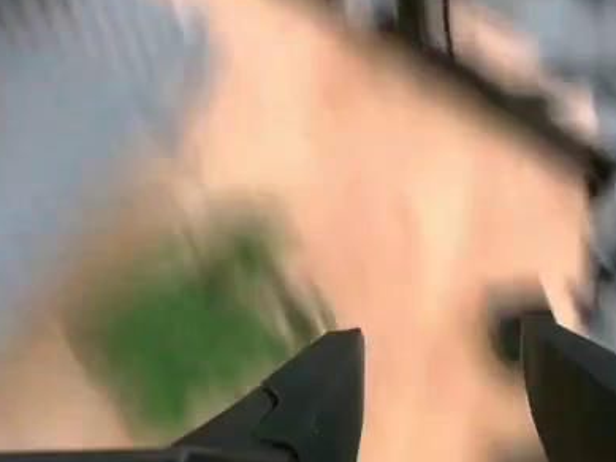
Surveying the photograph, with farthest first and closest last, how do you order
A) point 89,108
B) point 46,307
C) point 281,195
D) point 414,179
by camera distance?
1. point 414,179
2. point 281,195
3. point 46,307
4. point 89,108

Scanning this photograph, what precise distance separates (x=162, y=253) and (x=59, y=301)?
0.261 ft

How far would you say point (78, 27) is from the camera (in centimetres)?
32.0

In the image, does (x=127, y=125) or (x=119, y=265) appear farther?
(x=119, y=265)

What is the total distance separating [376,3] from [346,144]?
0.704 ft

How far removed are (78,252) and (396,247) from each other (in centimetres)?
28.4

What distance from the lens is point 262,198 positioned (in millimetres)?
495

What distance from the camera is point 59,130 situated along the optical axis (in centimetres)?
29.0

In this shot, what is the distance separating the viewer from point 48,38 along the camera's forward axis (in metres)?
0.311

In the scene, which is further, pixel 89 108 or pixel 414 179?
pixel 414 179

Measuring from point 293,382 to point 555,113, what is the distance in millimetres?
755

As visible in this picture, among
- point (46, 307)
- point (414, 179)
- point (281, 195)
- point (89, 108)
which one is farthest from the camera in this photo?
point (414, 179)

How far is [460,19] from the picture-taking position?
717mm

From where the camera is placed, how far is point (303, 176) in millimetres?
521

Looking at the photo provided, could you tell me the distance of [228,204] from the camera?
481 millimetres

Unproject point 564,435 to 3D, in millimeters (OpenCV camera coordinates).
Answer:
(42, 34, 78)

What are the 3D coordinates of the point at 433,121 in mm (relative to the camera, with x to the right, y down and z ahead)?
(156, -137, 626)

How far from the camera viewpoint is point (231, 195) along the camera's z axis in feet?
1.591

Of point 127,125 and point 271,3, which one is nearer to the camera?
point 127,125

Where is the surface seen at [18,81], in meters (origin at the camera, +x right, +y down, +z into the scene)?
(-0.148, -0.078, 0.294)

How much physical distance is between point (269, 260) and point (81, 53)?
222mm

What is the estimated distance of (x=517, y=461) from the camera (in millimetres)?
464

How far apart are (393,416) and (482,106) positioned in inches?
17.03
